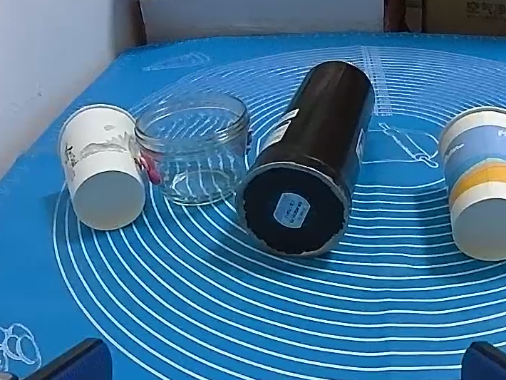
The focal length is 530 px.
breadth of the jar near column 190, row 137 - 8 centimeters
the white paper cup near column 95, row 140 observed depth - 36 centimeters
